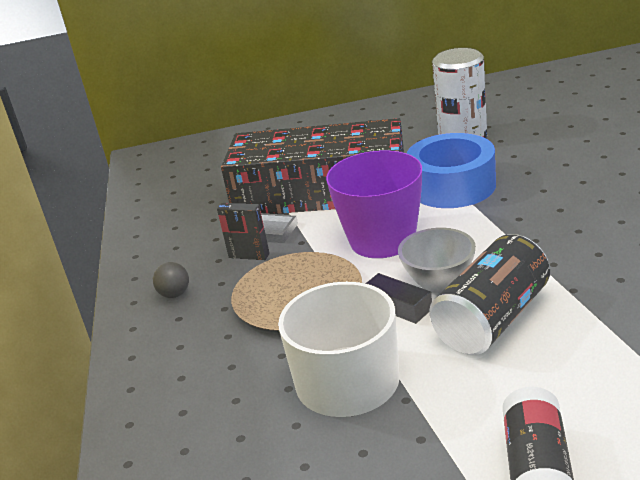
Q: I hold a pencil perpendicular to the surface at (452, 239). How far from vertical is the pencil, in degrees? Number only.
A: 73
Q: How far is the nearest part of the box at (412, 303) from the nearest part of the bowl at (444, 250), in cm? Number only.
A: 1.0
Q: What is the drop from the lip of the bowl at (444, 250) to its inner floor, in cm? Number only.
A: 3.9
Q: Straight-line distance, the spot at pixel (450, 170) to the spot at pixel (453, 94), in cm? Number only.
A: 14.9
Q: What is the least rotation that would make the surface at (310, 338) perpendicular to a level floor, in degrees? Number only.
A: 3
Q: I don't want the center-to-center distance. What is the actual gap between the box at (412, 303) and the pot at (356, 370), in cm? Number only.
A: 5.0
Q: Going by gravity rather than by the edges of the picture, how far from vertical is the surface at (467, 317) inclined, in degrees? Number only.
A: 0
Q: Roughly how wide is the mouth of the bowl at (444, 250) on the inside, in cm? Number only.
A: 7.2
